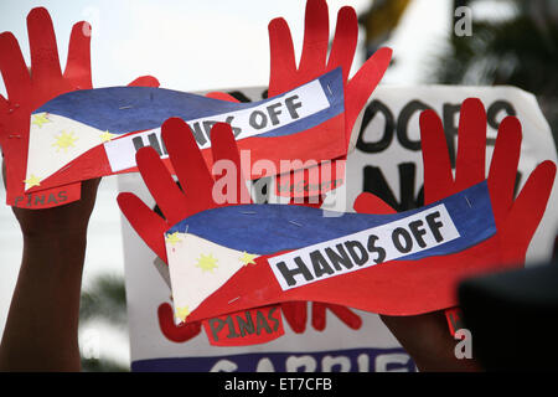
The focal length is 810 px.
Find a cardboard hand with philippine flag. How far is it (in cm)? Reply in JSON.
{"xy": [320, 238], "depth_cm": 85.1}
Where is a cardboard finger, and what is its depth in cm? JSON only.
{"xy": [505, 166], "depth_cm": 88.0}
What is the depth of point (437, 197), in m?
0.879
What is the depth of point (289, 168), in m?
0.921
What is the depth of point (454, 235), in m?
0.871
